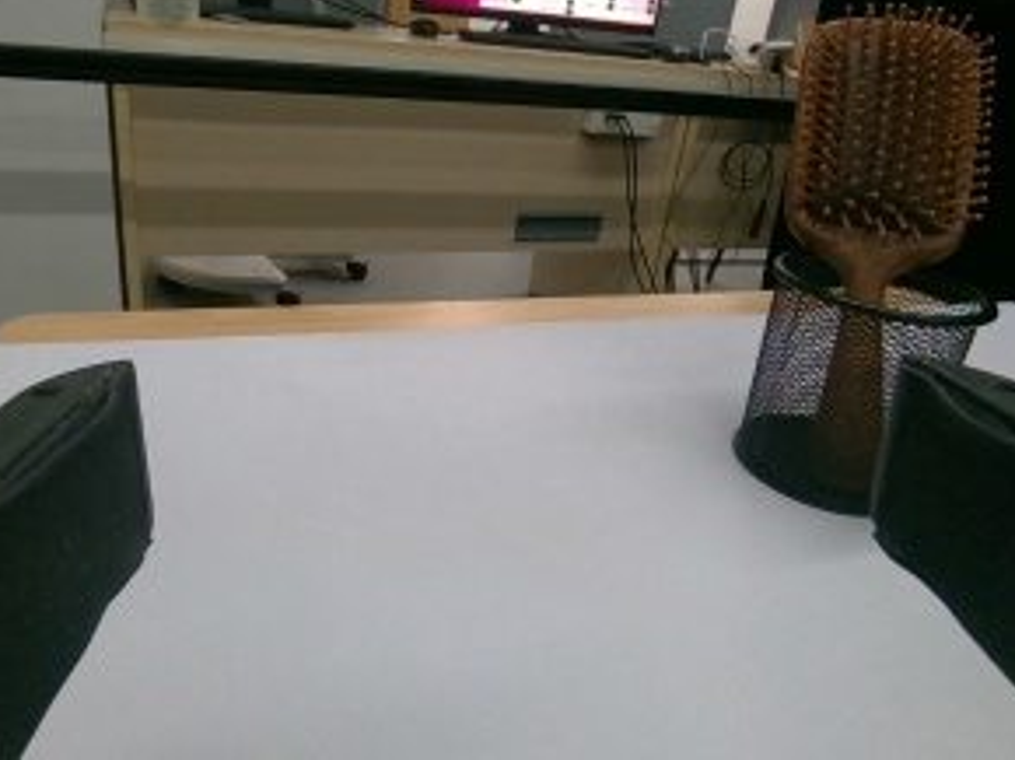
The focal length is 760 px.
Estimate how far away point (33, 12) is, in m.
1.177
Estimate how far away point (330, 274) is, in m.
2.314
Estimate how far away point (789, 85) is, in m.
1.572
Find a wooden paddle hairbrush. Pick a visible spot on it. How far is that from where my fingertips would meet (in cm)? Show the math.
Where the fingertips would meet: at (496, 390), depth ≈ 11.4 cm
Wooden paddle hairbrush: at (887, 180), depth ≈ 35.9 cm
Ahead = object depth − fingertip depth = 35.9 − 11.4 = 24.5 cm
Right of the fingertips ≈ 20.7 cm
Down from the fingertips ≈ -8.3 cm
Total distance = √(ahead² + right² + down²) = √(24.5² + 20.7² + (-8.3)²) = 33.1 cm
